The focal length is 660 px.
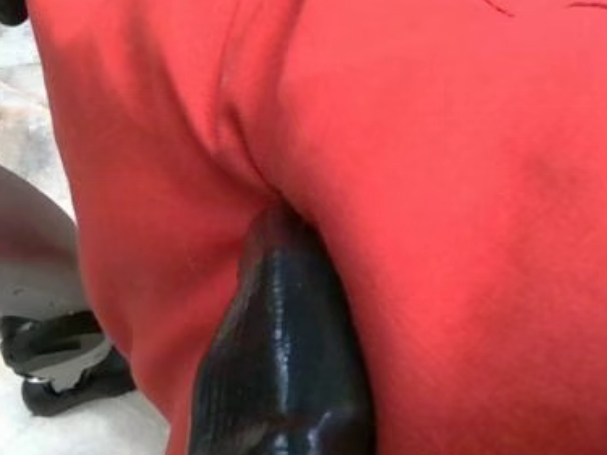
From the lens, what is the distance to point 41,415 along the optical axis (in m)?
0.75

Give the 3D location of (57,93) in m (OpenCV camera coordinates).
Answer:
(-0.052, -0.028, 0.136)

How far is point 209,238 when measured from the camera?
10.6 centimetres

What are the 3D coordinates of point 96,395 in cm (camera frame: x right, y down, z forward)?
(-24.9, 20.1, 76.4)

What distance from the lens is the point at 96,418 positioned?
76.6 centimetres

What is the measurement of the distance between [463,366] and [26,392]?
2.587 ft

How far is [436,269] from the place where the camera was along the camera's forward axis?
2.30 inches

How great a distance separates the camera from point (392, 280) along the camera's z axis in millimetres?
58

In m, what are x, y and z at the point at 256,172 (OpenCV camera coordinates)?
(-0.007, -0.008, 0.090)

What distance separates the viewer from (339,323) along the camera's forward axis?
5.9 cm

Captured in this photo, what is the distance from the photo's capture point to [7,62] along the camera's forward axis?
3.442 feet

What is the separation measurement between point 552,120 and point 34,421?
0.82 m

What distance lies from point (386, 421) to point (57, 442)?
0.80 m

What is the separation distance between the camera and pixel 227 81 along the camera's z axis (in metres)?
0.09

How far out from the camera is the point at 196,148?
10.0cm
